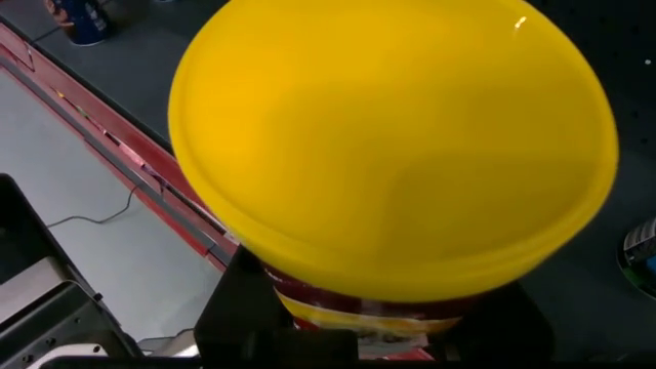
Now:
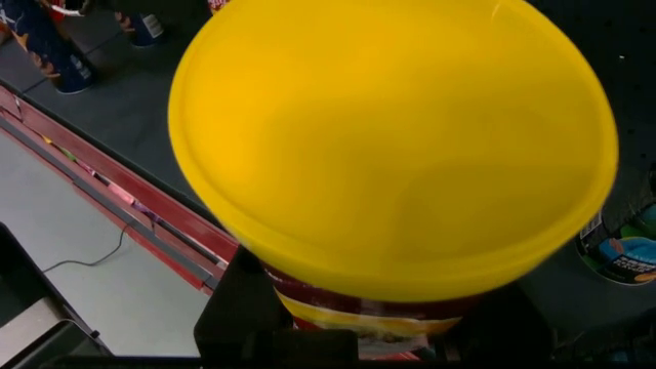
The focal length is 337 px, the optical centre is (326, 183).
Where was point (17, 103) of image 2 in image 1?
[29, 51]
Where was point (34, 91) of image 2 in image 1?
[46, 40]
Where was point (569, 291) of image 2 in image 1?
[605, 305]
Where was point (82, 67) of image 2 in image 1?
[97, 17]
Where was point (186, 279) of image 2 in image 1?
[191, 245]
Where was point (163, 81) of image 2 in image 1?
[181, 40]
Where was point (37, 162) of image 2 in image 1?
[50, 115]
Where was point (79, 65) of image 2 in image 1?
[94, 15]
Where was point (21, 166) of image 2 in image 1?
[34, 118]
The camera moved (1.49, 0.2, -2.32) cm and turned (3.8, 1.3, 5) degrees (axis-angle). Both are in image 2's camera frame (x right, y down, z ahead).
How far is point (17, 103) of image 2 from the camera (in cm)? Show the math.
Same point in image 1: (29, 51)
Lens distortion: small
Corrected for the turn = (29, 51) rotated by (-3.8, -1.3, -5) degrees = (12, 100)
Shift in x = 12 − 17 = -5 px, too small to triangulate
Depth by eye ≈ 54.1 cm
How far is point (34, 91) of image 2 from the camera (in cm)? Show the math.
Same point in image 1: (46, 40)
Lens distortion: small
Corrected for the turn = (46, 40) rotated by (-3.8, -1.3, -5) degrees = (29, 88)
Shift in x = 29 − 34 = -5 px, too small to triangulate
Depth by eye ≈ 53.8 cm
